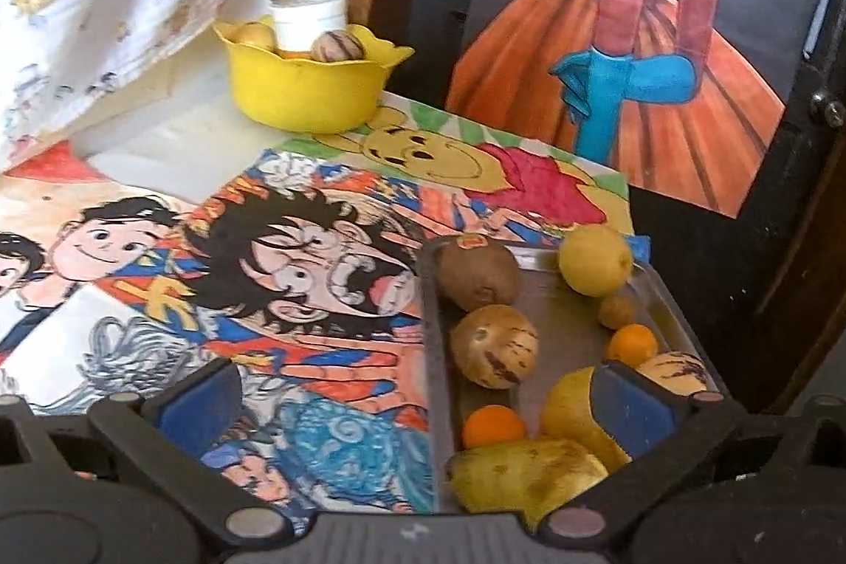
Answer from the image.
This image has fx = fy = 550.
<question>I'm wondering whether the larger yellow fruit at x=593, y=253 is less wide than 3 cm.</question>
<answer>No.</answer>
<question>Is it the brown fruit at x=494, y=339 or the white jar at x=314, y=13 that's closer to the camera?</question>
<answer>In this photo, of the brown fruit at x=494, y=339 and the white jar at x=314, y=13, the one closer to the camera is the brown fruit.</answer>
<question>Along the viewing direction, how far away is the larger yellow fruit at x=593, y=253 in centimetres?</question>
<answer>From where the picture was taken, the larger yellow fruit at x=593, y=253 is about 38.5 cm away.</answer>
